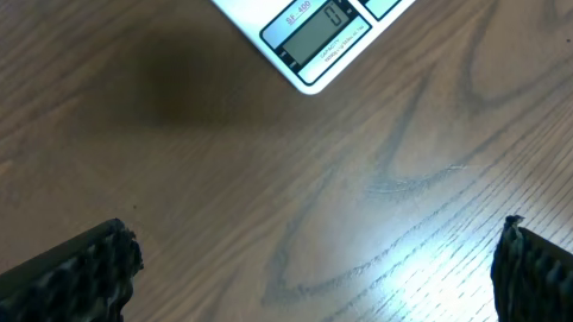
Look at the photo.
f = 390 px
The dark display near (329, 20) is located 21.9 cm from the end effector's fingertips.
